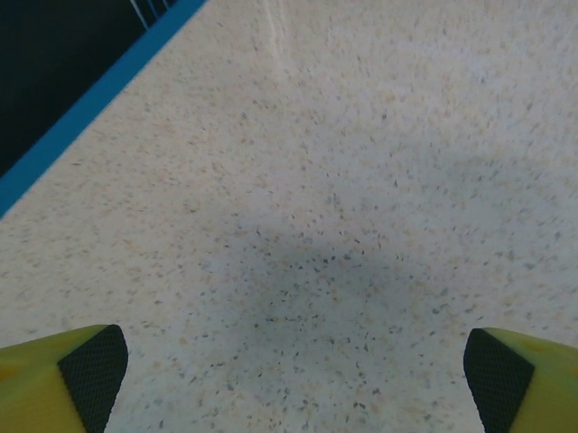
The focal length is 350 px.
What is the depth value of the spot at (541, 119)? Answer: 23.0cm
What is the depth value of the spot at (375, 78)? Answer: 27.2cm
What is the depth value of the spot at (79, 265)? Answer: 22.5cm
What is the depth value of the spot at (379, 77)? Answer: 27.1cm
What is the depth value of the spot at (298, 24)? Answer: 32.1cm
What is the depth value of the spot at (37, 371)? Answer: 6.6cm
